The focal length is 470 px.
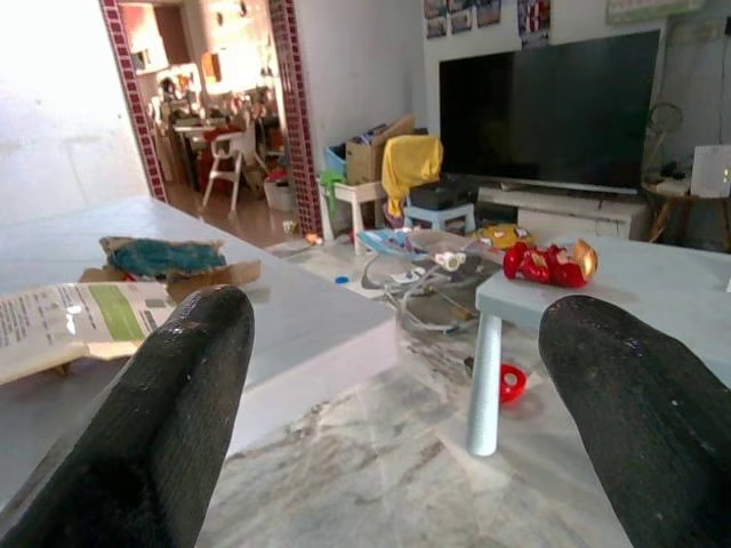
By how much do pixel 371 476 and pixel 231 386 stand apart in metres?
1.188

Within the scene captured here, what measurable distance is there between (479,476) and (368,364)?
88.7 centimetres

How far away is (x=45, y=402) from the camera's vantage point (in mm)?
332

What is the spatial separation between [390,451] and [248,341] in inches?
48.56

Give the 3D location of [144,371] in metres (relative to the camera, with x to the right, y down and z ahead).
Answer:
(-0.032, 0.014, 0.065)

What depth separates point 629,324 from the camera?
0.080 metres

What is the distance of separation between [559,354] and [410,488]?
3.774 ft

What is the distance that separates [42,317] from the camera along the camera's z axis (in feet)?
1.141

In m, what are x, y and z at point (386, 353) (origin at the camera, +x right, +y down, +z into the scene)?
(0.016, 0.070, 0.412)

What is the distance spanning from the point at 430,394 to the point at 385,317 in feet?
3.573

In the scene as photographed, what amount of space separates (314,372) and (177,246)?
0.701 feet

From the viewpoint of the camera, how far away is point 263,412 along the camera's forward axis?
0.341 meters

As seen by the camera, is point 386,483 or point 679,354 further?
point 386,483

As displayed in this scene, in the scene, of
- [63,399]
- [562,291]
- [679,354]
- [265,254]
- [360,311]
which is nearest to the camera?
[679,354]

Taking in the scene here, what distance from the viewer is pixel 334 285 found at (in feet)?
1.573

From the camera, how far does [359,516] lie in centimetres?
106.8

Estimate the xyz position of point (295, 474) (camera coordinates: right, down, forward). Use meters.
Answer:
(-0.189, 0.517, 1.193)

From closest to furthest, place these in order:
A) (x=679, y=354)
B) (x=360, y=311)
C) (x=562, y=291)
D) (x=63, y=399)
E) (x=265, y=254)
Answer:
(x=679, y=354)
(x=63, y=399)
(x=360, y=311)
(x=265, y=254)
(x=562, y=291)

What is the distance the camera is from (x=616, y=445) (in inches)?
2.97

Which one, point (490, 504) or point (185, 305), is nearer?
point (185, 305)

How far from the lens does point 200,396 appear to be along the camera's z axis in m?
0.069

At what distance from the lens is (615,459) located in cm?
7.5

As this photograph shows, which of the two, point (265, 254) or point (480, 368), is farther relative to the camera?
point (480, 368)
